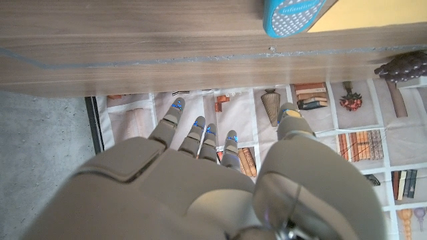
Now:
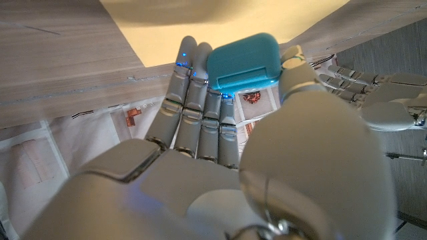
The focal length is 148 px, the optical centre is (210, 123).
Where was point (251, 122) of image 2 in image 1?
[346, 133]
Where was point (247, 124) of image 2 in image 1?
[341, 134]
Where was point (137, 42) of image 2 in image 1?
out of view
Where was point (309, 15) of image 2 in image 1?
out of view
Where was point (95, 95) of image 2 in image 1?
[216, 70]
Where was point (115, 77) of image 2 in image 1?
[263, 44]
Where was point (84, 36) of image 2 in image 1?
out of view
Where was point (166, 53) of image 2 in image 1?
[355, 10]
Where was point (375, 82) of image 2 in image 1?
out of view
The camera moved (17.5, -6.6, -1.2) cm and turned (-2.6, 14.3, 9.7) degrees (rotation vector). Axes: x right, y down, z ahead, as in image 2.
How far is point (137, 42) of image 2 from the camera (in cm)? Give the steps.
In image 1: out of view, so can't triangulate
Depth by eye ≈ 17.7 cm
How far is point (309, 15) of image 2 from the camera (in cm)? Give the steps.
In image 1: out of view, so can't triangulate
Depth by eye ≈ 22.4 cm
